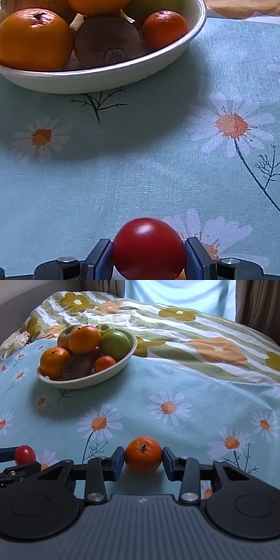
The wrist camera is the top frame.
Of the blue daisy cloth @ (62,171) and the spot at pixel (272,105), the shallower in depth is the blue daisy cloth @ (62,171).
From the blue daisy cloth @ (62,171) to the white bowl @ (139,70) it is 0.085 m.
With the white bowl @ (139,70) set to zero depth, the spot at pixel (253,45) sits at 0.065 m.
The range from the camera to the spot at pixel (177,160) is 0.210 m.
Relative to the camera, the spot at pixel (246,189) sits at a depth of 0.193 m.
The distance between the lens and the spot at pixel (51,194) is 0.197 m.
